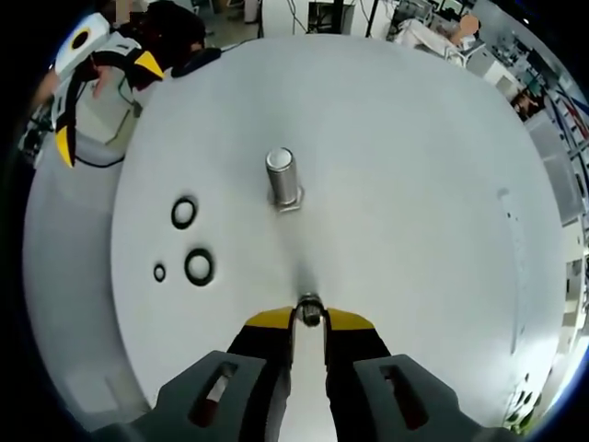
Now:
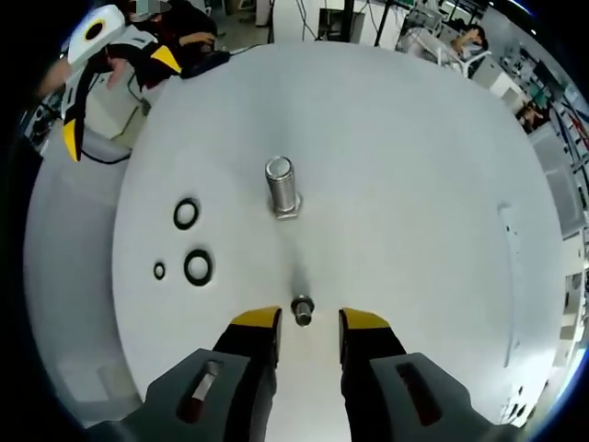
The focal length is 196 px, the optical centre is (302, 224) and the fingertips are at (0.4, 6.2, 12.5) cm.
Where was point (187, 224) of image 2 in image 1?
[185, 223]
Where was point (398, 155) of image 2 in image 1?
[394, 145]
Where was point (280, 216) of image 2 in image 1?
[282, 210]
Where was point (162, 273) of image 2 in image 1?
[162, 275]
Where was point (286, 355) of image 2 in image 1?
[298, 357]
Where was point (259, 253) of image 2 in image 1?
[262, 250]
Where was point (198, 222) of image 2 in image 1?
[196, 220]
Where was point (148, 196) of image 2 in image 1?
[143, 197]
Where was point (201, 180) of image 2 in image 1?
[197, 177]
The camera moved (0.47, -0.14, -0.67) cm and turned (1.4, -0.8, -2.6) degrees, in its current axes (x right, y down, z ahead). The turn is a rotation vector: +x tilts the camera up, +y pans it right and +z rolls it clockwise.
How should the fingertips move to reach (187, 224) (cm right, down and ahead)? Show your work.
Same point in image 1: (185, 223)
Lens distortion: too large to triangulate
Estimated depth ≈ 17.6 cm
Right of the camera ≈ -11.8 cm
Down from the camera ≈ 0.0 cm
From the fingertips = (right, down, depth) - fingertips = (-11.8, 0.0, 17.6) - (0.4, 6.2, 12.5) = (-12.2, -6.2, 5.1) cm
Would the fingertips close on that exact spot? no
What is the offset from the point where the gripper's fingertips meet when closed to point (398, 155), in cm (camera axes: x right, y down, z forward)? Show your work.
Same point in image 1: (394, 145)
Lens distortion: too large to triangulate
Estimated depth ≈ 20.5 cm
Right of the camera ≈ 11.6 cm
Down from the camera ≈ -8.3 cm
From the fingertips = (right, down, depth) - fingertips = (11.6, -8.3, 20.5) - (0.4, 6.2, 12.5) = (11.2, -14.5, 8.0) cm
Would the fingertips close on that exact spot? no
